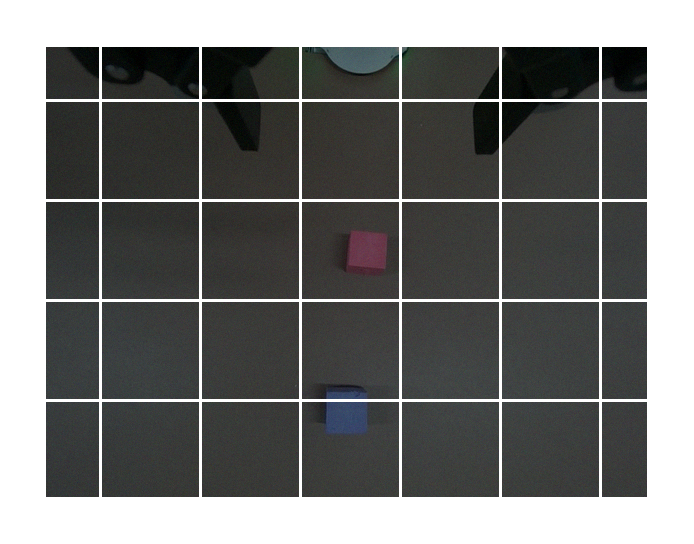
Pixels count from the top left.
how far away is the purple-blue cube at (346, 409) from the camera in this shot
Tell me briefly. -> The depth is 0.54 m.
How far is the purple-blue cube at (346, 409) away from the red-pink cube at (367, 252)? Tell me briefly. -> I get 0.24 m.
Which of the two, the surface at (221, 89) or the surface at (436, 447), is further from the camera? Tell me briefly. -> I'd go with the surface at (436, 447).
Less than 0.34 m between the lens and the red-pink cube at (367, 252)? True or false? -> False
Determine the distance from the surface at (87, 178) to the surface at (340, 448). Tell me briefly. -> It comes to 0.64 m.
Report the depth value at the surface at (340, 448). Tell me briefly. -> About 0.58 m.
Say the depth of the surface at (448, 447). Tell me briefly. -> Maybe 0.58 m.
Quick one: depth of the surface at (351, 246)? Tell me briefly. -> Its depth is about 0.59 m.
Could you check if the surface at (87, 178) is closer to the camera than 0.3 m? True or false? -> False
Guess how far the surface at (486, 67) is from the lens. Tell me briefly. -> Looks like 0.73 m.
